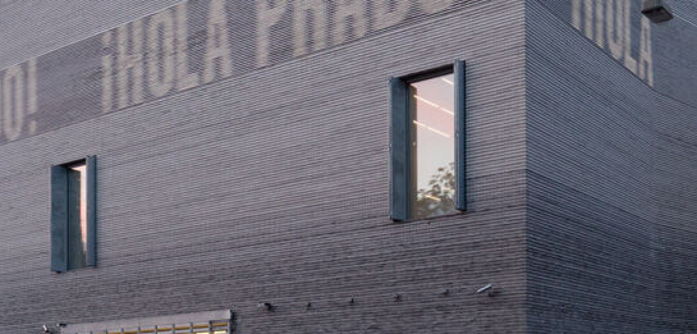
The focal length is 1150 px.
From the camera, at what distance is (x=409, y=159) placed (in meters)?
24.2

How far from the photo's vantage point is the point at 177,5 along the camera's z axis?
29587mm

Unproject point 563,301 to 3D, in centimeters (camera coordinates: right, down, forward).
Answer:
(417, 261, 2326)

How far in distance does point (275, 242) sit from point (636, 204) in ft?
27.5

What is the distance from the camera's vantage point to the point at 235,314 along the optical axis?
89.2 feet

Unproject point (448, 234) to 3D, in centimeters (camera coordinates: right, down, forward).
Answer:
(194, 132, 2310)

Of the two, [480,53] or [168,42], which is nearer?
[480,53]

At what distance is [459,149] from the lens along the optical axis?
22.8 metres

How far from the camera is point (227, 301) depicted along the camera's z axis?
1080 inches

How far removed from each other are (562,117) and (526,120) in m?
1.86

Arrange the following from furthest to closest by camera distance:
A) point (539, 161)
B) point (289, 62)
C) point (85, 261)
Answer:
point (85, 261) > point (289, 62) > point (539, 161)

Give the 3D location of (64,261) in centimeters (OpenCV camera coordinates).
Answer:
(-808, 271, 3250)

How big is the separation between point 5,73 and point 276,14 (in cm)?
1233

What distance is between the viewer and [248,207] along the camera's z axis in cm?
2717

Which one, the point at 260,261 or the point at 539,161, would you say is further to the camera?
the point at 260,261

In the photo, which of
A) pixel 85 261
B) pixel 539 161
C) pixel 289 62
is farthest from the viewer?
pixel 85 261

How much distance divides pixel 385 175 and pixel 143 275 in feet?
28.4

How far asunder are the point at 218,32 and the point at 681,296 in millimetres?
13118

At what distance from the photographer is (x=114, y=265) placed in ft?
101

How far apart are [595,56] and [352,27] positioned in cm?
532

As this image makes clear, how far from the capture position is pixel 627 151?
2721 cm

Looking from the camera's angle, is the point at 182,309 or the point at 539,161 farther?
the point at 182,309

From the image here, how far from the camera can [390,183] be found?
2376cm
